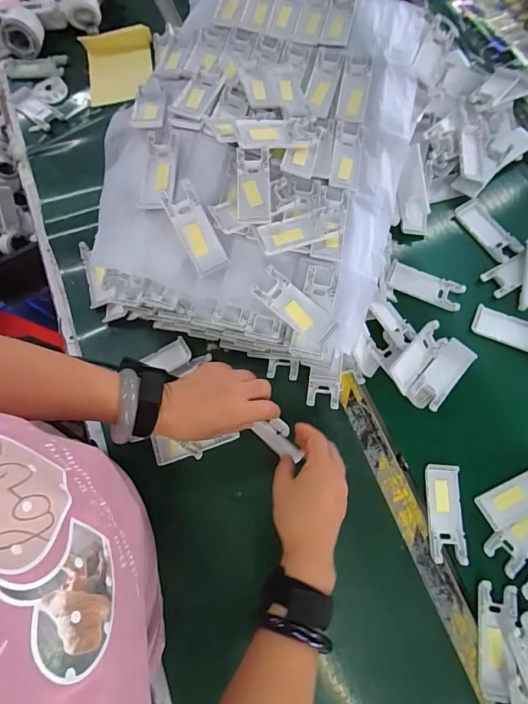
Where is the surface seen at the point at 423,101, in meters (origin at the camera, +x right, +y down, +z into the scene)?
(0.231, -0.361, 0.547)

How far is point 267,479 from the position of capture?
1.541ft

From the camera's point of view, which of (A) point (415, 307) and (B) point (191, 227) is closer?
(B) point (191, 227)

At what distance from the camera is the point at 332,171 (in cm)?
49.4

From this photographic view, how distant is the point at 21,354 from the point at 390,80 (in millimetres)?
570

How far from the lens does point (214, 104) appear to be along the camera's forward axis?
1.639ft

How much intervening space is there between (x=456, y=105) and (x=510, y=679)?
75.4cm

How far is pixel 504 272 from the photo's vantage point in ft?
1.752

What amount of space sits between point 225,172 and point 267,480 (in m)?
0.385

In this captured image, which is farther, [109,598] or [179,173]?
[179,173]

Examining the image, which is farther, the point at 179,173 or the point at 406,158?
the point at 406,158

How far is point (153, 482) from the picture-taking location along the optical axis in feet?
1.556

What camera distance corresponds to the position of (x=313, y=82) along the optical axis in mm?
536

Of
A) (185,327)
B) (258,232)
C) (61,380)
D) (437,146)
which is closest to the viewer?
(61,380)

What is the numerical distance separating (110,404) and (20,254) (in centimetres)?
88.3

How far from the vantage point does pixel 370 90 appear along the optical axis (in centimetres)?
52.0

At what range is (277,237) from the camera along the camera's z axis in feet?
1.473

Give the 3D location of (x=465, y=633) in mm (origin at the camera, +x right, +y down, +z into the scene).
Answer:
(221, 309, 419)

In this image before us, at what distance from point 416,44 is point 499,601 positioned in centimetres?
73.6

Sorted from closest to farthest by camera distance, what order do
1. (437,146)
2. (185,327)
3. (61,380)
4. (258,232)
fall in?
(61,380), (258,232), (185,327), (437,146)

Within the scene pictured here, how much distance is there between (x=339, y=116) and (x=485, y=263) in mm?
292

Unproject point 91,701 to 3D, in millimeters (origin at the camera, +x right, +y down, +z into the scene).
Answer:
(-78, 159, 177)

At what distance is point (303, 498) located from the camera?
1.178 feet
